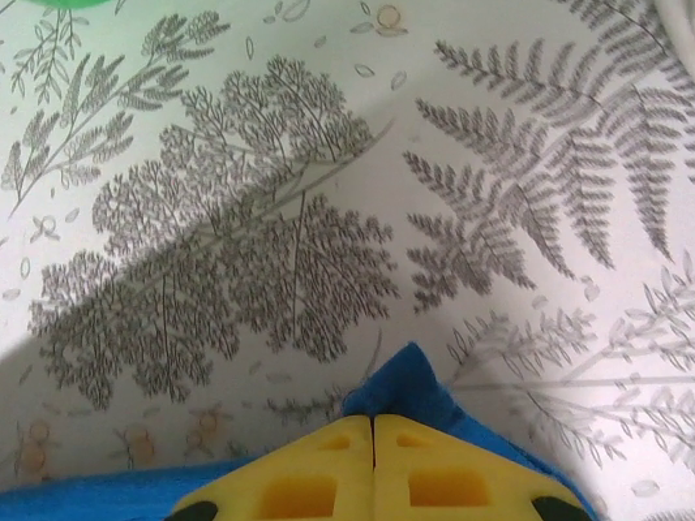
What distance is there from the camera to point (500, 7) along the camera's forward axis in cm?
16.2

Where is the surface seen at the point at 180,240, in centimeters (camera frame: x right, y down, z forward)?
(-6.1, -0.7, 18.9)

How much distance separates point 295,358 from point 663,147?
142 mm

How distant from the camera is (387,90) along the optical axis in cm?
17.1

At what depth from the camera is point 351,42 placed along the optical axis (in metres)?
0.171

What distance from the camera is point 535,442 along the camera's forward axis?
0.563 ft

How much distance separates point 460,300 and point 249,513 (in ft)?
0.395

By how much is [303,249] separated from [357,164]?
0.035 meters

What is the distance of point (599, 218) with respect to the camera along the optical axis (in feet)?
0.531

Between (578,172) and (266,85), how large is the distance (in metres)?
0.110

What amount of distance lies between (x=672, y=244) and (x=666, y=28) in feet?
0.222

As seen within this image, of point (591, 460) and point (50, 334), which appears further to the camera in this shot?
point (50, 334)

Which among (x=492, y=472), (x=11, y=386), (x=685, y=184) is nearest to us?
(x=492, y=472)

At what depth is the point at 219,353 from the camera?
0.190m

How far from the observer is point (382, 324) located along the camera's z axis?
0.178m

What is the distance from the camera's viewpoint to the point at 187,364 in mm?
192

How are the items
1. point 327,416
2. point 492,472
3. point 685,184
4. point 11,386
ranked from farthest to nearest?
1. point 11,386
2. point 327,416
3. point 685,184
4. point 492,472

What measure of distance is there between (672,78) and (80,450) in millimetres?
251

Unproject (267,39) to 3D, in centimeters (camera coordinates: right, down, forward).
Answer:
(-2.8, -7.7, 17.7)

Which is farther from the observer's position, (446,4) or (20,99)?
(20,99)

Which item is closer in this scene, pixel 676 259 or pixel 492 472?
pixel 492 472

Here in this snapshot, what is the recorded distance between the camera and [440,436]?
81 millimetres

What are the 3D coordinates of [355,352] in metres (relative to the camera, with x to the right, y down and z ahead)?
(0.003, 0.032, 0.180)
